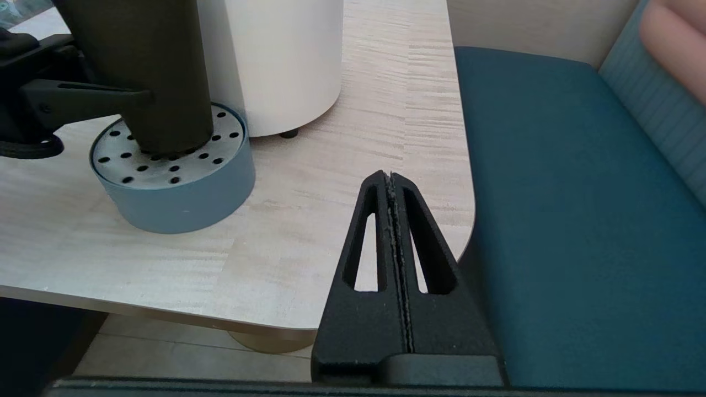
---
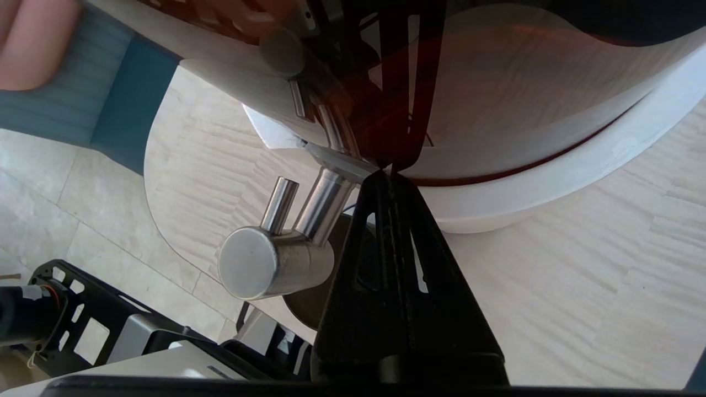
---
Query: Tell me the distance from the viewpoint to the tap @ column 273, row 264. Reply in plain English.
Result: Its depth is about 4.6 in.
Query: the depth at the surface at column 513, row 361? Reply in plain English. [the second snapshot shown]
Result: It's about 12.3 in away.
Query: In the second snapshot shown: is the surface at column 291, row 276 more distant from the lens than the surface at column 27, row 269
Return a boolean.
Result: False
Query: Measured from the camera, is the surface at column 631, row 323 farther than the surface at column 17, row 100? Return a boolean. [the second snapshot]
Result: False
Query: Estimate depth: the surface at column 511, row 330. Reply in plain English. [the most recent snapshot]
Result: Close to 12.6 in.
